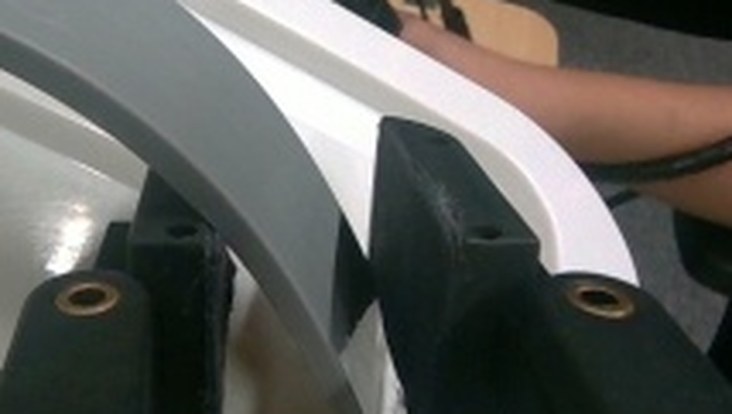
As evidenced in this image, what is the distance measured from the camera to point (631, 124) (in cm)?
38.3

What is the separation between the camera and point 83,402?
0.06 metres

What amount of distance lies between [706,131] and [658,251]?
105.8cm

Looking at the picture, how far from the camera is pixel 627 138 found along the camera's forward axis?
1.265 feet

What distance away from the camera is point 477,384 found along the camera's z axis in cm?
8.7

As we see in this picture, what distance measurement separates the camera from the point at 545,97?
37.3cm

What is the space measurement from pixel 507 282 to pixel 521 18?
1.499ft

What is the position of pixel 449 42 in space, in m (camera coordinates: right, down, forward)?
(0.038, -0.078, 0.361)

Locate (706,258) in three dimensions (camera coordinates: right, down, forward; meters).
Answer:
(0.178, 0.026, 0.436)

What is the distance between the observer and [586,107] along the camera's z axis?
37.7cm

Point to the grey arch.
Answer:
(22, 18)

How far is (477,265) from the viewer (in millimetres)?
81

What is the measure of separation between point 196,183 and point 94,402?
27mm

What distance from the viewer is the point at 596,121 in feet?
1.24
